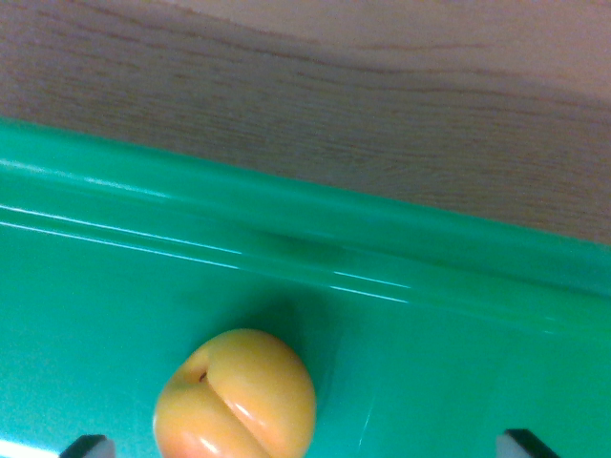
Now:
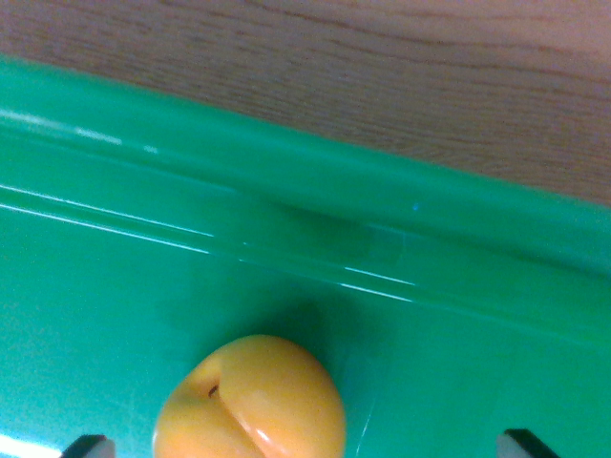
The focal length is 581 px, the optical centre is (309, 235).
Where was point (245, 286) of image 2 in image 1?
[229, 288]
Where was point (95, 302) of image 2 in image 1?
[100, 307]
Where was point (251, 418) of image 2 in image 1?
[234, 398]
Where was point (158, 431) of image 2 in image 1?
[157, 414]
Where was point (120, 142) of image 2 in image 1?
[118, 187]
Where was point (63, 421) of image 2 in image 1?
[76, 410]
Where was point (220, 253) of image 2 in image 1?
[206, 260]
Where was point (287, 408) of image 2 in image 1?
[264, 389]
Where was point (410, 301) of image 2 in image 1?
[373, 295]
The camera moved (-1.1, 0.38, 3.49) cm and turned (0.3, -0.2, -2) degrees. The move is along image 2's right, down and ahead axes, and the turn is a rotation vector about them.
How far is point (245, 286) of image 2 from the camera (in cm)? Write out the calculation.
Same point in image 1: (229, 288)
Lens distortion: small
Corrected for the turn = (229, 288) rotated by (-0.3, 0.2, 2) degrees = (229, 288)
Disparity in x = 229 - 245 = -16 px
Pixels from centre = 229 - 309 = -80 px
Depth = (focal length * move right - pixels from centre * move ahead) / disparity = (581 * (-1.1) - (-80) * 3.49) / (-16) = (-639.1 - (-279.2)) / (-16) = -359.9 / (-16) = 22.5 cm
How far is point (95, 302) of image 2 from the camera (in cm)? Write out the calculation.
Same point in image 1: (100, 307)
Lens distortion: small
Corrected for the turn = (100, 307) rotated by (-0.3, 0.2, 2) degrees = (100, 303)
Disparity in x = 100 - 95 = 5 px, too small to triangulate
Depth ≈ 22.0 cm
